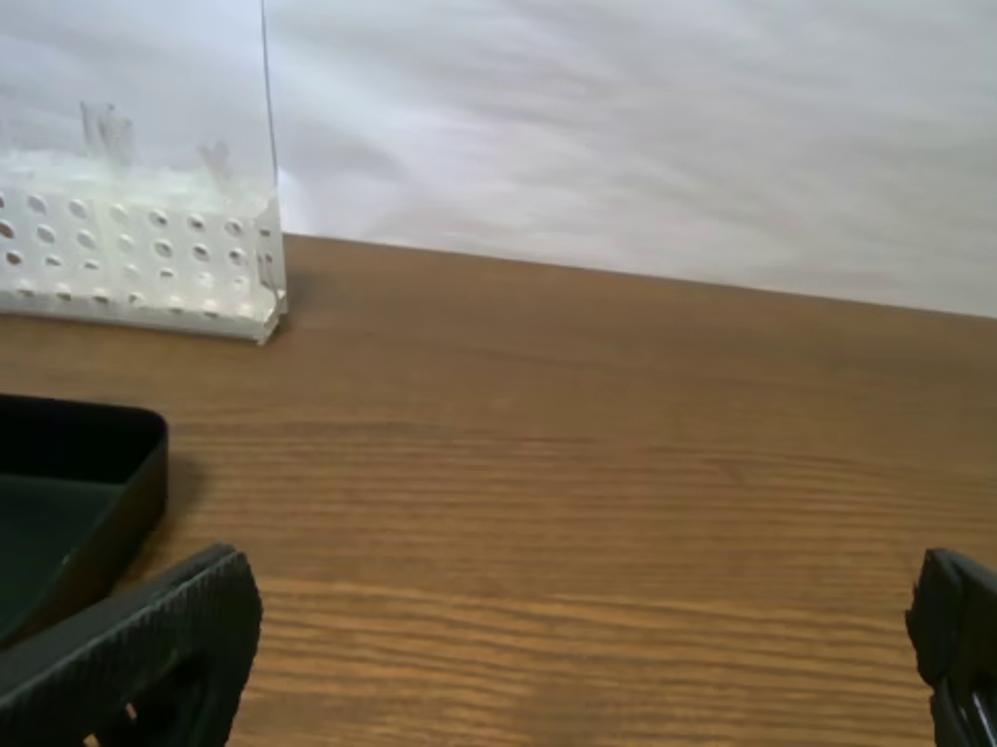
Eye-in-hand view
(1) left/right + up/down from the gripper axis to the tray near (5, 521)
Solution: 262 mm left and 125 mm down
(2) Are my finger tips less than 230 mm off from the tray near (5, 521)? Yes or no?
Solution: no
